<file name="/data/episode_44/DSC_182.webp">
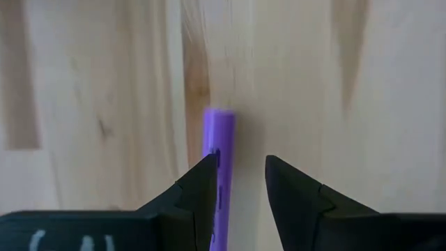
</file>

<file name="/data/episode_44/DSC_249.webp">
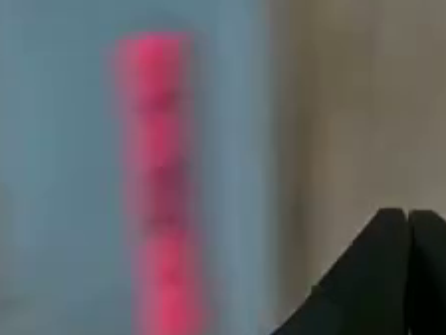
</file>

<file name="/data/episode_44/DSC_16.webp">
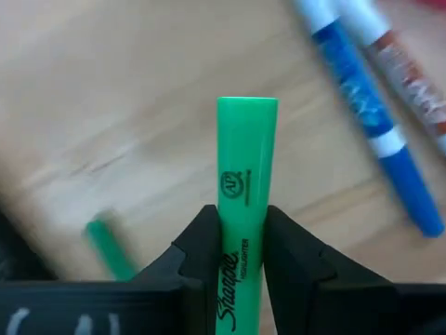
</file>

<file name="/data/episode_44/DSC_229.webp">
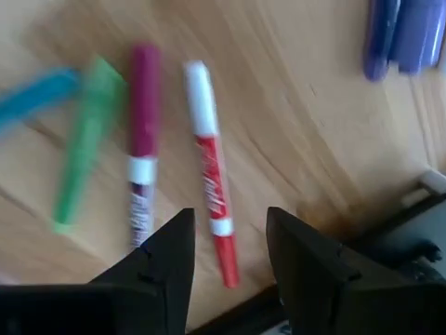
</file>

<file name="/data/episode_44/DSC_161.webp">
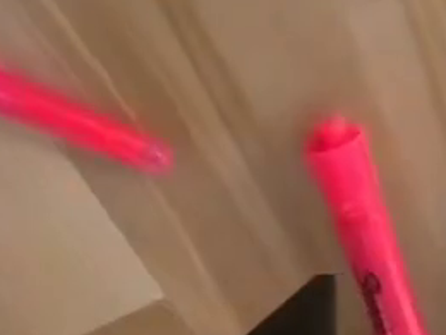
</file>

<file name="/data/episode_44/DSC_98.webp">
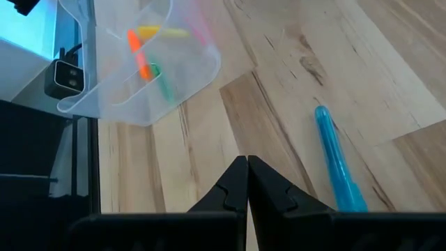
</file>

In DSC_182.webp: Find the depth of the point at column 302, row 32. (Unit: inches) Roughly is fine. Around 6 in.
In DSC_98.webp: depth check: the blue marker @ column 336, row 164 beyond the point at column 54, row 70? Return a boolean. False
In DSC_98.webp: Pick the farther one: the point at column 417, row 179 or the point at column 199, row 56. The point at column 199, row 56.
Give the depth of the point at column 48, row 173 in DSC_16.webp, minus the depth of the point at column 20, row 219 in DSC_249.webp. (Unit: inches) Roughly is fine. -6 in.
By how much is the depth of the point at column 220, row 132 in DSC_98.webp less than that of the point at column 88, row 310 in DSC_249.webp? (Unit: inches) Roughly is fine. 3 in.
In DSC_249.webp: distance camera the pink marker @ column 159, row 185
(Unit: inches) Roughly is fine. Around 10 in.
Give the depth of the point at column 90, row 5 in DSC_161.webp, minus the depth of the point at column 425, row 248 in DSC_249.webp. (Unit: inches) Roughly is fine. 3 in.
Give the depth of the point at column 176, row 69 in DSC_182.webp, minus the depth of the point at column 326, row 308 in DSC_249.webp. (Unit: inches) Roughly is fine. 3 in.
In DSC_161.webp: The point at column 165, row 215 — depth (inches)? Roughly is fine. Around 7 in.
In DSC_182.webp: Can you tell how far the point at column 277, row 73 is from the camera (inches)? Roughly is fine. Around 6 in.
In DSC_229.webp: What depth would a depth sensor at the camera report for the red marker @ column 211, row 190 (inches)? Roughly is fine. Around 6 in.
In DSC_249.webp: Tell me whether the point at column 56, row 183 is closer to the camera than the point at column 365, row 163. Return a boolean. False
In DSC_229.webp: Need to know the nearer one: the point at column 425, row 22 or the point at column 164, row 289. The point at column 164, row 289.
